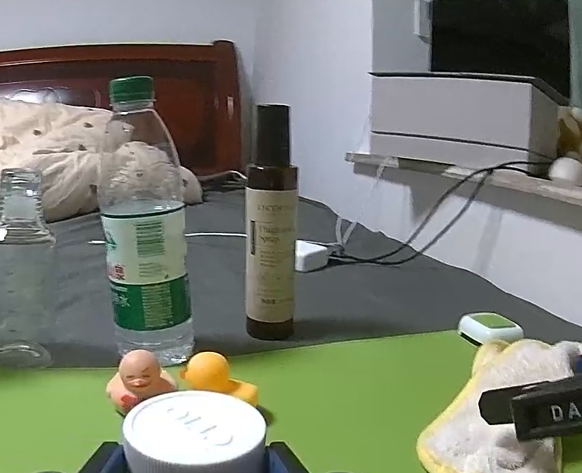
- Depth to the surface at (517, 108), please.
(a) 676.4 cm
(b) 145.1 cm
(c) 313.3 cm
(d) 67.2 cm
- d
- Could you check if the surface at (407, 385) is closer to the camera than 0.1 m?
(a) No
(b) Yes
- a
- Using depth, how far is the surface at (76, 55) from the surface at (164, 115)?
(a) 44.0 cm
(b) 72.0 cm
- a
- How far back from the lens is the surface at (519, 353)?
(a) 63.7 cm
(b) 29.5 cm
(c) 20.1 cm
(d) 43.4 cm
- b
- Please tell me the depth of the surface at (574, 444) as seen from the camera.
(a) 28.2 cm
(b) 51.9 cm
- a
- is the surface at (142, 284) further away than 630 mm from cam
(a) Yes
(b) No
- b
